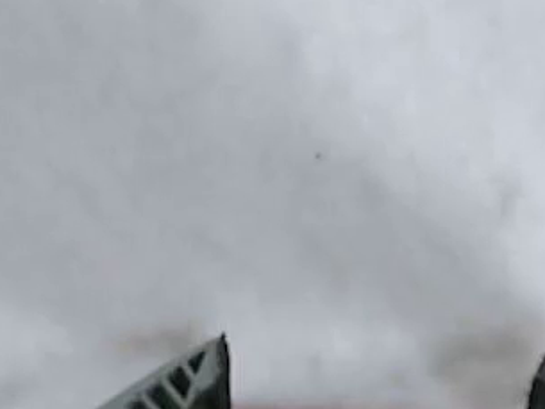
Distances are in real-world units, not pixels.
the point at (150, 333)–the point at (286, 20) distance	5 cm
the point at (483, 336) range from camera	12 cm
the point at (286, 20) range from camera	11 cm
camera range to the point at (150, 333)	12 cm
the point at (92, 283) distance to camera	12 cm
